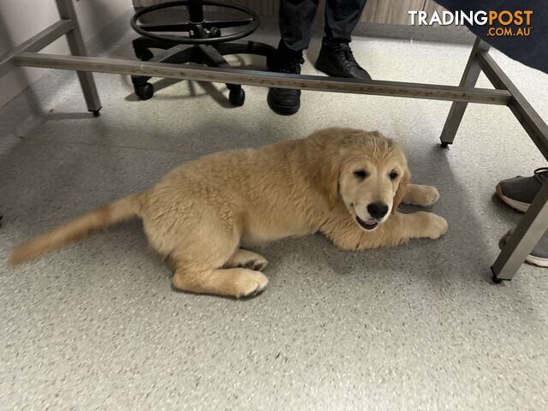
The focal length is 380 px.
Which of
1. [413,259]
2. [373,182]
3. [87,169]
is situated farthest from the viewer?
[87,169]

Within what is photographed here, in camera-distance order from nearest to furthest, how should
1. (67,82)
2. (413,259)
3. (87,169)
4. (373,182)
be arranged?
1. (373,182)
2. (413,259)
3. (87,169)
4. (67,82)

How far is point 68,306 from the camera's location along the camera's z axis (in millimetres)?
906

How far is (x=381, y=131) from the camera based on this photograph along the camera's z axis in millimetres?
1546

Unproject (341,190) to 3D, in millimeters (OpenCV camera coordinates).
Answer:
(164, -37, 933)

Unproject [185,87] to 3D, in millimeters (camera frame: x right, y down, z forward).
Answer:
(-414, -551, 1789)

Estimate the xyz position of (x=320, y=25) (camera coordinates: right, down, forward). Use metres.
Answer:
(0.29, -1.12, 2.37)

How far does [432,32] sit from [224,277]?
214 cm

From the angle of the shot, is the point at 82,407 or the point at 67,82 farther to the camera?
the point at 67,82

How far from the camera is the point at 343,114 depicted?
1641mm

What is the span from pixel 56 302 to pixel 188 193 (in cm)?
41

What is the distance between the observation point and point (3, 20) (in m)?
1.39

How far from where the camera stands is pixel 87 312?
2.93 ft

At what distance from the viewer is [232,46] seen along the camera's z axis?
1845mm

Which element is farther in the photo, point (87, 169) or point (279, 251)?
point (87, 169)

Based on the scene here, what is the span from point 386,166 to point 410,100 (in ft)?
3.35

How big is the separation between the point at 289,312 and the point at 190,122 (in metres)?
0.96

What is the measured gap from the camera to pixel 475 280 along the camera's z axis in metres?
1.00

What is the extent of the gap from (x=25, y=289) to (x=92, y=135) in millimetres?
712

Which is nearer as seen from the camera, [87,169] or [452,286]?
[452,286]

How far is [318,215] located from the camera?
1007 millimetres

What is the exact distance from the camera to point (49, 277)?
37.9 inches

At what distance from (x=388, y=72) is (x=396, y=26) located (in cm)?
52
